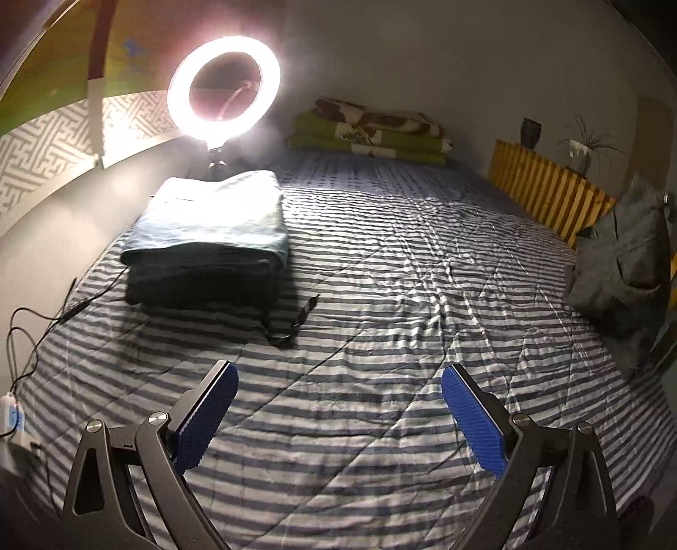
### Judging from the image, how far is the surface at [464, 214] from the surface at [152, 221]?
Somewhere around 0.864 m.

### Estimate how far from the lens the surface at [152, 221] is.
I'd estimate 0.348 m.

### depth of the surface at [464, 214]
The camera is 0.778 m from the surface at [464, 214].

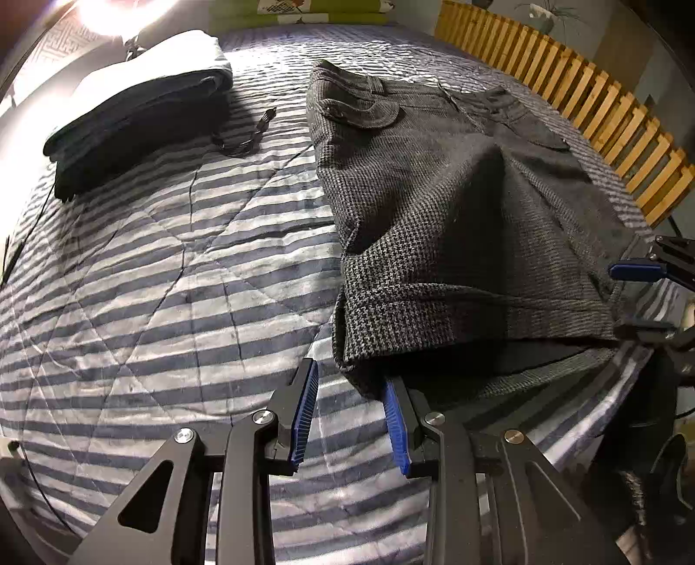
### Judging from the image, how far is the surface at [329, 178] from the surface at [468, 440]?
Somewhere around 0.175 m.

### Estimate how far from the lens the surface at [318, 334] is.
I'd estimate 0.167 m.

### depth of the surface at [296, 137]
The camera is 0.260 m from the surface at [296, 137].

